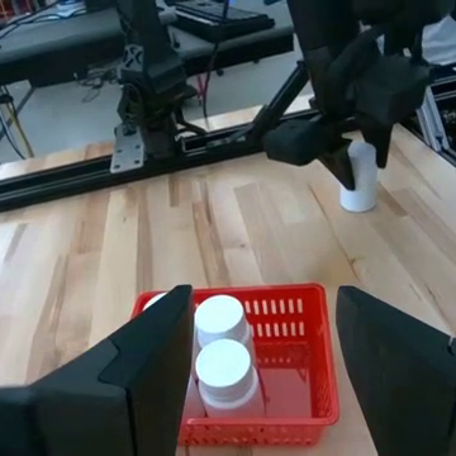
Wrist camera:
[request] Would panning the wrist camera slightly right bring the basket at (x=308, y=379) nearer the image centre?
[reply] yes
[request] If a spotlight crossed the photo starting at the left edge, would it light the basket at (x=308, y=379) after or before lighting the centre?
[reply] after
